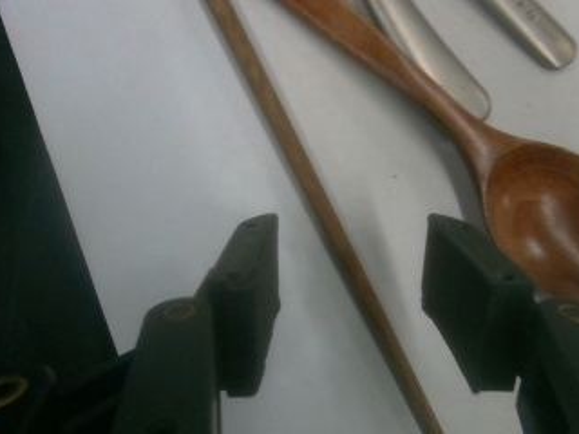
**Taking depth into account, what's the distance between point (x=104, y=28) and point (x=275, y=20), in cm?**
Approximately 5.4 cm

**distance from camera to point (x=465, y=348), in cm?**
Approximately 7.5 cm

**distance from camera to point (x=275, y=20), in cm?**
Approximately 12.8 cm

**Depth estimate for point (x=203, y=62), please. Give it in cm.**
Approximately 12.8 cm

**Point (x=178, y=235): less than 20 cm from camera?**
Yes

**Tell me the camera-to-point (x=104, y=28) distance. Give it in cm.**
Approximately 12.8 cm

